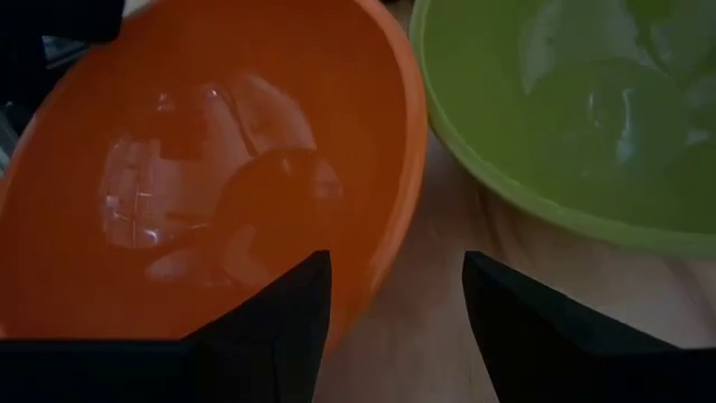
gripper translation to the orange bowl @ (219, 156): Left: 4 inches, up: 0 inches, forward: 5 inches
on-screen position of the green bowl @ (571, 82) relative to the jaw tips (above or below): Above
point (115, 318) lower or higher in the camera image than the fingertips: Lower
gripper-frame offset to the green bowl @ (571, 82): Right: 4 inches, up: 2 inches, forward: 5 inches
